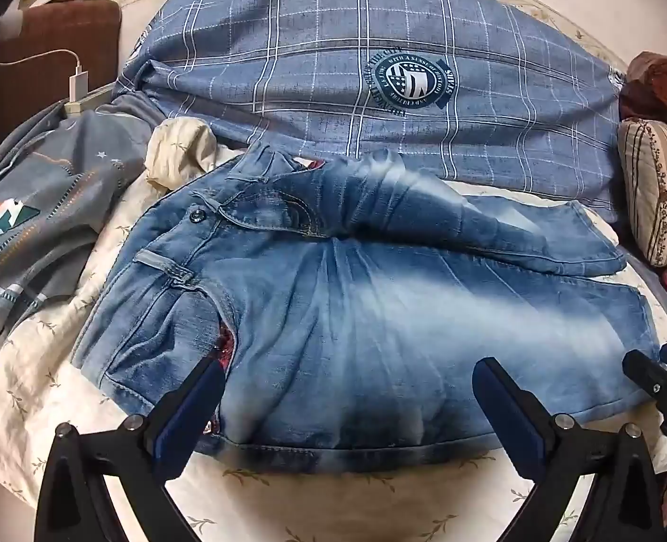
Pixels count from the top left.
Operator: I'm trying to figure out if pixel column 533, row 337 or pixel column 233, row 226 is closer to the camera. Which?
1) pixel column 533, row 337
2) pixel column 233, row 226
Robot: 1
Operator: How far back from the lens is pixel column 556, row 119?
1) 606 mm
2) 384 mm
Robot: 2
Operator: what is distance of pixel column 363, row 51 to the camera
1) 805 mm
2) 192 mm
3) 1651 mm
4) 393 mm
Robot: 4
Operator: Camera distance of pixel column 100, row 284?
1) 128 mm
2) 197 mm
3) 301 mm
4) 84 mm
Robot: 2
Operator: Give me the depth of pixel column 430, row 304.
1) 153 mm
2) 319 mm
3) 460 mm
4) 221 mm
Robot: 4
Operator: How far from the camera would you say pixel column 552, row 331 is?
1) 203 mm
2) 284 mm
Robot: 1
